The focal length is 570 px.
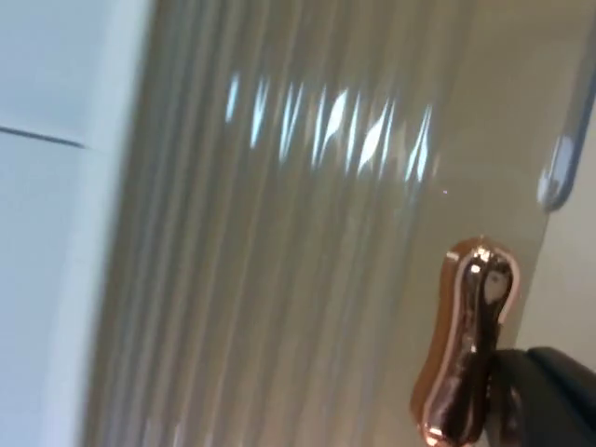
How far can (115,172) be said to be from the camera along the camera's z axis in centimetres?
44.3

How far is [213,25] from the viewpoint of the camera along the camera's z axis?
16.38 inches

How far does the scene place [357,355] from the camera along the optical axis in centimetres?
41.5

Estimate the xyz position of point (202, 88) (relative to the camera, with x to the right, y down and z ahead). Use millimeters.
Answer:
(-74, -109, 427)

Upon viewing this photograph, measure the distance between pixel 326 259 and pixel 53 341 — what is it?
228 millimetres

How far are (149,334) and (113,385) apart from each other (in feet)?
0.19

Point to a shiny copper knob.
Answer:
[467, 344]

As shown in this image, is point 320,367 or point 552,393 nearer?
point 552,393

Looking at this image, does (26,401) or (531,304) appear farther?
(26,401)

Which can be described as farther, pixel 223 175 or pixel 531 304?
pixel 223 175

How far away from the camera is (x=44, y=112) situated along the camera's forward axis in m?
0.40

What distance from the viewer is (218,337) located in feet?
1.41

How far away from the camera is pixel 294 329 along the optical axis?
0.42 m

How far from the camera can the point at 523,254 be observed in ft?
1.12

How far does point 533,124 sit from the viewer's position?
34.7 centimetres

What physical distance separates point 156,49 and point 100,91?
52 millimetres

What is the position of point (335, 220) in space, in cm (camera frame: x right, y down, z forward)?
(2.5, -1.0, 41.0)

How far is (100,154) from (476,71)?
27.7 centimetres
